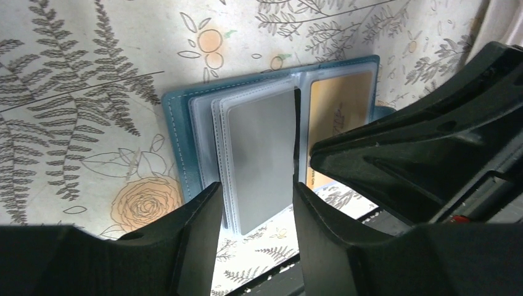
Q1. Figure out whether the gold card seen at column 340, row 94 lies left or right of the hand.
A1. Right

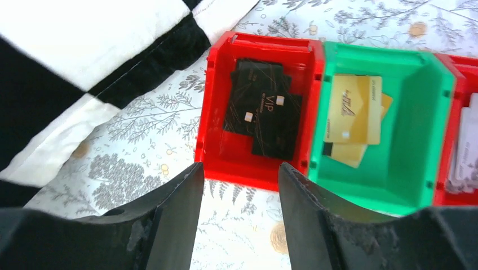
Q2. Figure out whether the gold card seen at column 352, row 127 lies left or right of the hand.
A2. Right

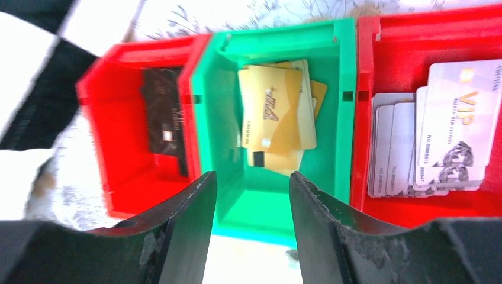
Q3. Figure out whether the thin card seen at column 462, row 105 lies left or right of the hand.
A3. Right

